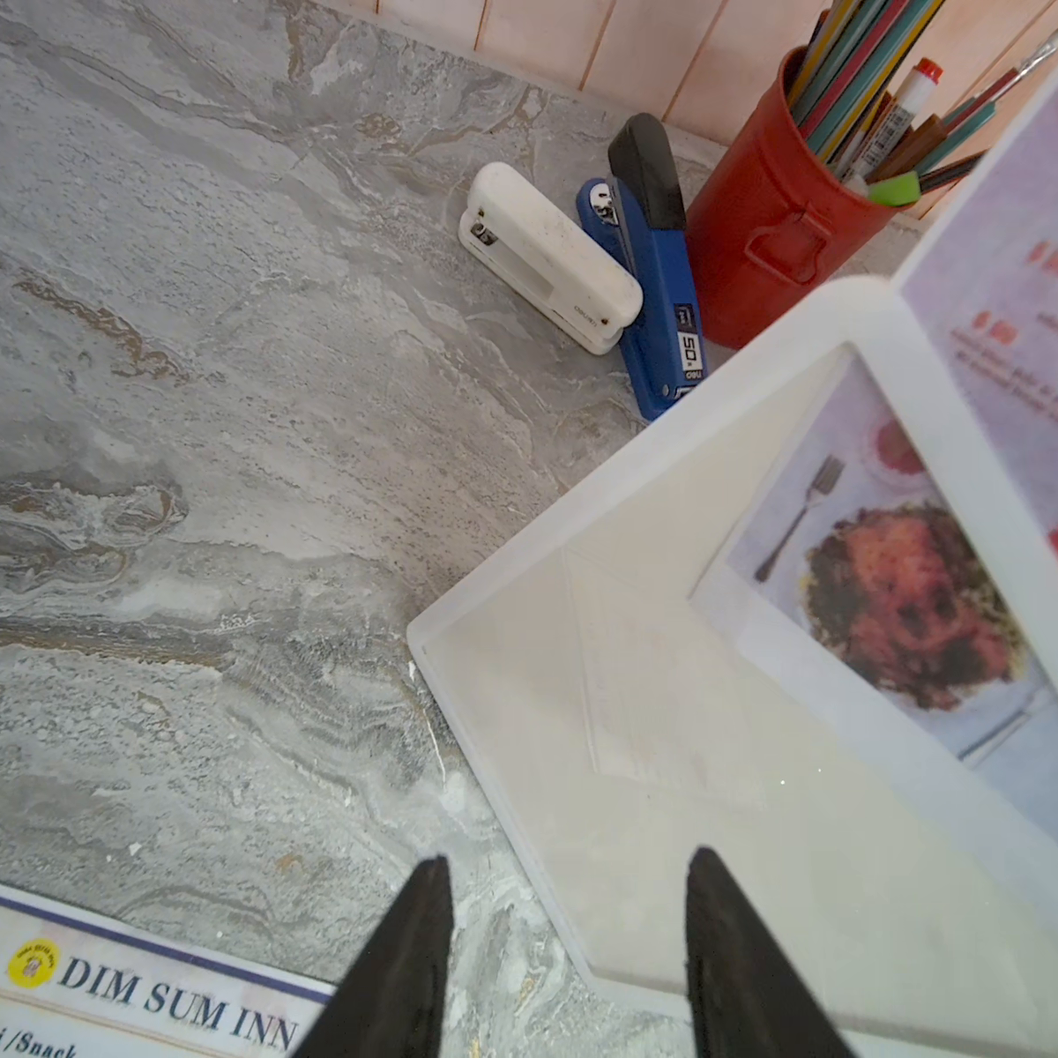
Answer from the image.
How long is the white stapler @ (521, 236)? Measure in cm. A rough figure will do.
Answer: 10 centimetres
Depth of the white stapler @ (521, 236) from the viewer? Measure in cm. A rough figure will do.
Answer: 30 centimetres
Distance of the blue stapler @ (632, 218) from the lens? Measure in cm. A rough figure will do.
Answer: 32 centimetres
